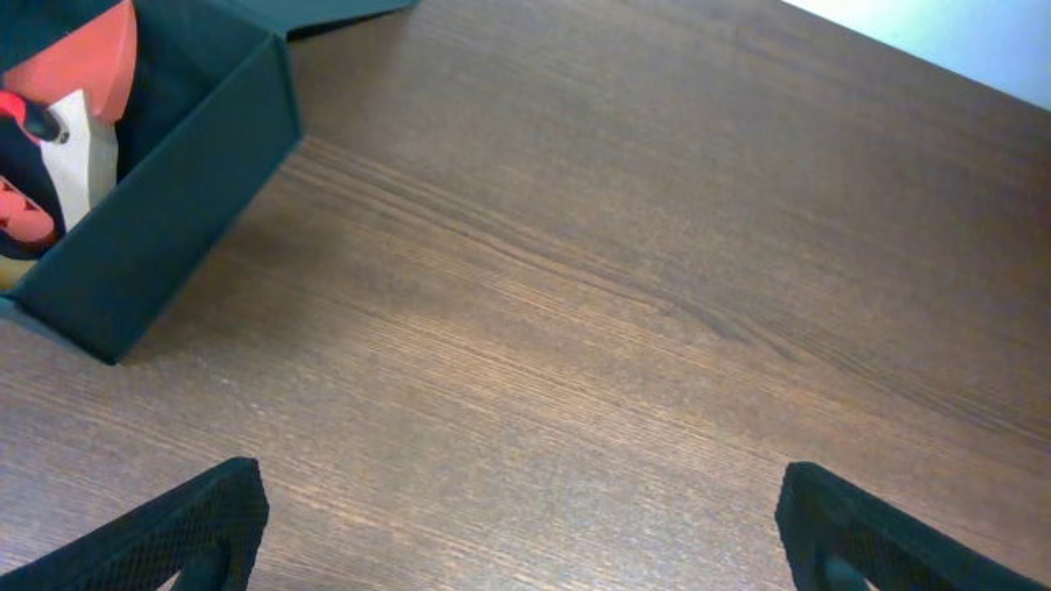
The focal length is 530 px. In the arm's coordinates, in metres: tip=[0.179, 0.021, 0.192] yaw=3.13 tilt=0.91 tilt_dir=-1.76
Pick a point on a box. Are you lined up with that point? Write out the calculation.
Box: pixel (209, 130)
Where the gripper would land if lowered straight down: (431, 534)
Gap right in the picture ≈ -0.132 m
Gap up in the picture ≈ 0.181 m
Picture right, in the arm's axes = (cos(yaw), sin(yaw)) = (cos(3.13), sin(3.13)) = (-1.000, 0.012)
Picture up, in the arm's axes = (-sin(yaw), cos(yaw)) = (-0.012, -1.000)
Move = gap right × picture right + gap up × picture up = -0.132 × (-1.000, 0.012) + 0.181 × (-0.012, -1.000) = (0.130, -0.183) m
Goal = tip + move = (0.179, 0.021) + (0.130, -0.183) = (0.309, -0.162) m
Length of the move = √(0.130² + (-0.183)²) = 0.224 m
Lined up (within 0.02 m)? 0.224 ≥ 0.02, so no
